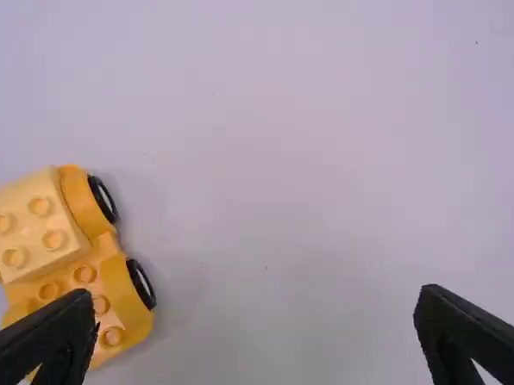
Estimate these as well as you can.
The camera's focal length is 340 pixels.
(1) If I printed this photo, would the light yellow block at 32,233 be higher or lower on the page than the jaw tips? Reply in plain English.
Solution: The light yellow block at 32,233 is higher in the photo.
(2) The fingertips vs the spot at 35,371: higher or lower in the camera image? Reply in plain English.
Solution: The fingertips are higher in the camera image.
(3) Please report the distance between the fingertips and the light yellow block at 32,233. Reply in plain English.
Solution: The gap from the gripper tips to the light yellow block at 32,233 is around 109 millimeters.
